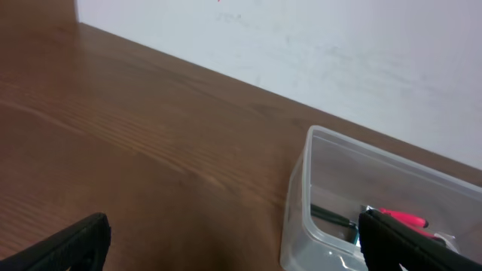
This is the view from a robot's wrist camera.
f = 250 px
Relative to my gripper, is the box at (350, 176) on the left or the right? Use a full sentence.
To grasp the box, the jaws have to slide right.
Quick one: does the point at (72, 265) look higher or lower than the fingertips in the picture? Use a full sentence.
The point at (72, 265) is lower in the picture.
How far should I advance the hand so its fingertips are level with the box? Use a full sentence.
Along where the gripper points, the separation between its tips and the box is 26.2 centimeters.
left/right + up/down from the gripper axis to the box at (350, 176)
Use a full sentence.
The in-plane displacement from the gripper axis to the box at (350, 176) amounts to 17.7 centimeters right and 16.5 centimeters down.
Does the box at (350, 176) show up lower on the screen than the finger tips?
No.
